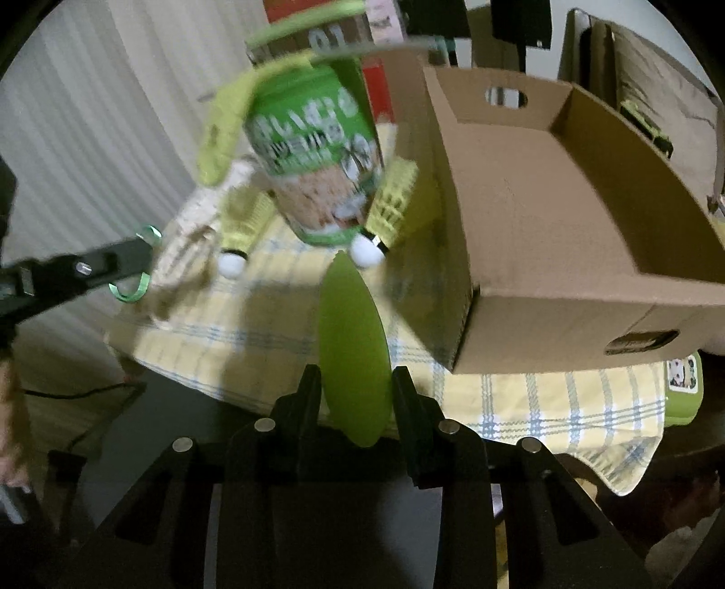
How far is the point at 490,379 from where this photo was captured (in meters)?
0.147

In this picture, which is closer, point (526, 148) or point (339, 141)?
point (339, 141)

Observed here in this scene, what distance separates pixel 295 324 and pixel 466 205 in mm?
143

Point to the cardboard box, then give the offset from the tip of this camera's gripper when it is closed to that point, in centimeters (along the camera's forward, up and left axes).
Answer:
[543,217], offset (7.3, 11.1, -16.8)

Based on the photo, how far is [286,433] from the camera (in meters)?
0.077

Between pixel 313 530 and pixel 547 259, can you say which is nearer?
pixel 313 530

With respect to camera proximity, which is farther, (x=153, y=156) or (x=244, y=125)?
(x=153, y=156)

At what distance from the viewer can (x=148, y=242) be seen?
0.121 m

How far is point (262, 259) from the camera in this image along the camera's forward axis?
0.808ft

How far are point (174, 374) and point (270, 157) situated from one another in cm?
19.0

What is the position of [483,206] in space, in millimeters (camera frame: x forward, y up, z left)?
(100, 38, -52)

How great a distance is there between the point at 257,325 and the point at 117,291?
11.3 cm

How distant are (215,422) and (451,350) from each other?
16.8 centimetres

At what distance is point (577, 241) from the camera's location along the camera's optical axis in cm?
18.1

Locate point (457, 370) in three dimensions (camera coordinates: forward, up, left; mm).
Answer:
(149, -40, -58)

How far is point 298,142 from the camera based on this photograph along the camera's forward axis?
15.5 centimetres

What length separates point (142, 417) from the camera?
182 millimetres

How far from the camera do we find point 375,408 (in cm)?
11.3
